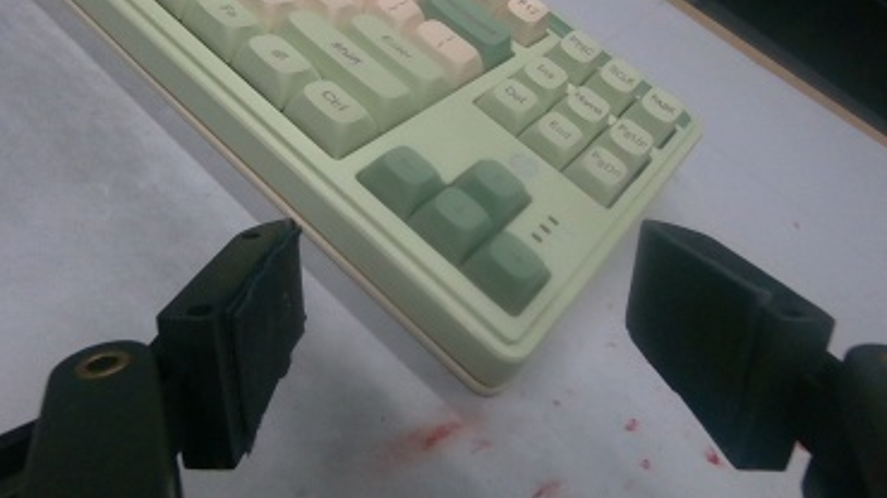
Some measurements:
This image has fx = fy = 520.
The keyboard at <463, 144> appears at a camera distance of 16 centimetres.
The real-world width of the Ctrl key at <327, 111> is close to 2 centimetres.
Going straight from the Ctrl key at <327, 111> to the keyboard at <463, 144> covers 4 centimetres.
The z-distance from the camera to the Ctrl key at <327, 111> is 15 centimetres.
